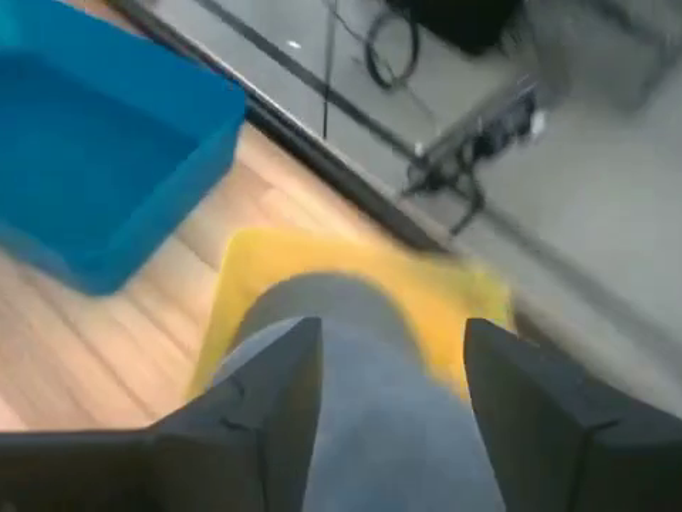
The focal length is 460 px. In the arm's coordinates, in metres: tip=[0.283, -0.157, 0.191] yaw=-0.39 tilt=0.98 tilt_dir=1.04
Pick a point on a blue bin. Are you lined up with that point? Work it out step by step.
Blue bin: at (71, 127)
Going straight down, the gripper lands at: (303, 481)
Offset right in the picture ≈ -0.213 m
Offset up in the picture ≈ 0.262 m
Picture right, in the arm's axes = (cos(yaw), sin(yaw)) = (cos(-0.39), sin(-0.39)) = (0.925, -0.380)
Picture up, in the arm's axes = (-sin(yaw), cos(yaw)) = (0.380, 0.925)
Move = offset right × picture right + offset up × picture up = -0.213 × (0.925, -0.380) + 0.262 × (0.380, 0.925) = (-0.097, 0.323) m
Goal = tip + move = (0.283, -0.157) + (-0.097, 0.323) = (0.186, 0.166) m
Distance to move = √((-0.097)² + 0.323²) = 0.337 m
Lined up (within 0.02 m)? 0.337 ≥ 0.02, so no
